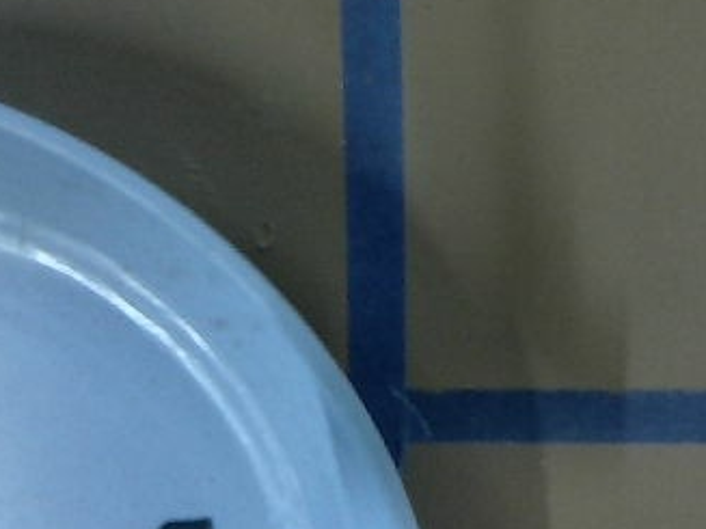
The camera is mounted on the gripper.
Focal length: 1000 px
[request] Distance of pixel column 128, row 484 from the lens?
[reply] It's roughly 18.2 centimetres from the lens.
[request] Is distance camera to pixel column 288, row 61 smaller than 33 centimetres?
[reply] yep
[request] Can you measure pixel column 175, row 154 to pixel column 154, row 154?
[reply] Best guess: 0.4 centimetres.
